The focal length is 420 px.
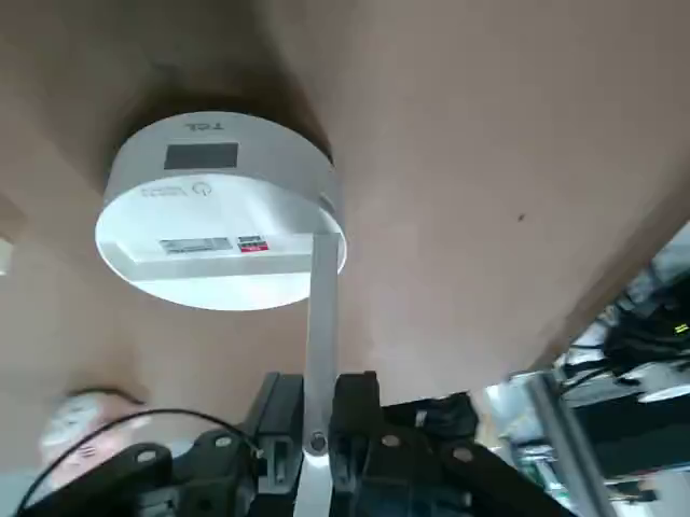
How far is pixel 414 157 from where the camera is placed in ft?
0.746

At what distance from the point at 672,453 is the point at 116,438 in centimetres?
378.3

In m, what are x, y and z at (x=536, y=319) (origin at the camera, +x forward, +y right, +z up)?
(0.446, 0.202, -0.061)

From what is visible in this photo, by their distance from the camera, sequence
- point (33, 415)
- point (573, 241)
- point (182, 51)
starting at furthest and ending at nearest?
point (33, 415), point (573, 241), point (182, 51)

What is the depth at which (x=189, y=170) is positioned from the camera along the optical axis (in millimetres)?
158

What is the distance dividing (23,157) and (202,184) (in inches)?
3.92

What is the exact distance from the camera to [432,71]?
0.612 feet

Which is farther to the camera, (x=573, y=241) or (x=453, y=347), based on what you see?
(x=453, y=347)

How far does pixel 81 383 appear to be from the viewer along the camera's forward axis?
0.410 metres

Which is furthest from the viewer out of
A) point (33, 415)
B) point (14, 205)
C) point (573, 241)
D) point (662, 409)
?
point (662, 409)

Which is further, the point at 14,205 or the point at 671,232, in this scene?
the point at 671,232

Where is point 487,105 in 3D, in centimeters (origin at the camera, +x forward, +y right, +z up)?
(20.6, 6.9, 7.9)

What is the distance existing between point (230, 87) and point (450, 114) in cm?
10.6

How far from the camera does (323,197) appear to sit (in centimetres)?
18.3

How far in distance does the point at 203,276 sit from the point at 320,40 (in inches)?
4.93

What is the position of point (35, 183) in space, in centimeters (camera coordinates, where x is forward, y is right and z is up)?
(20.4, -15.5, 3.9)

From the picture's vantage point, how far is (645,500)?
3234 mm

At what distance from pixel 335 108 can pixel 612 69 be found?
135 mm

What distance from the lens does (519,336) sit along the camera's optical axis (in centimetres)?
48.2

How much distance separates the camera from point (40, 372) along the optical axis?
1.235 ft

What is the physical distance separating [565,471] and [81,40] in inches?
27.15

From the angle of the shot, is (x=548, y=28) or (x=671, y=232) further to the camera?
(x=671, y=232)

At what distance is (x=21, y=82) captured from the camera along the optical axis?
0.163m
